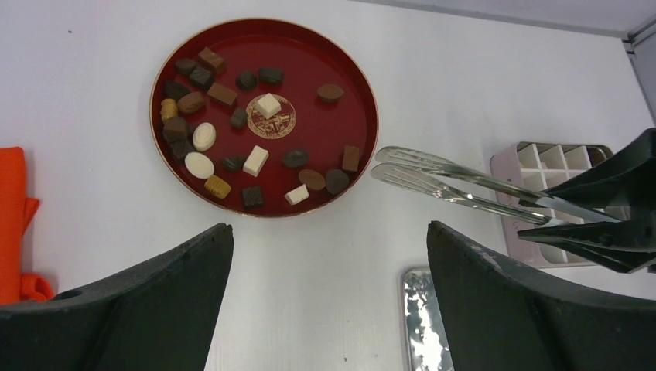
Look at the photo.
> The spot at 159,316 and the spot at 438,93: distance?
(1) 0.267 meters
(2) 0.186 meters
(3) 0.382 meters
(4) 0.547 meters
4
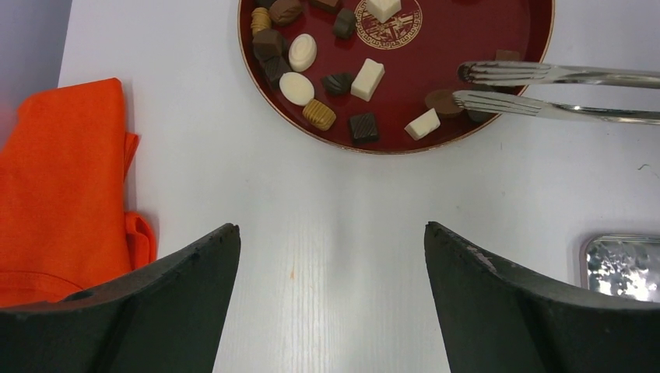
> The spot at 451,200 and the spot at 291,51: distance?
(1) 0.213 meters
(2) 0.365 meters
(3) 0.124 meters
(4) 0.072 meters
1
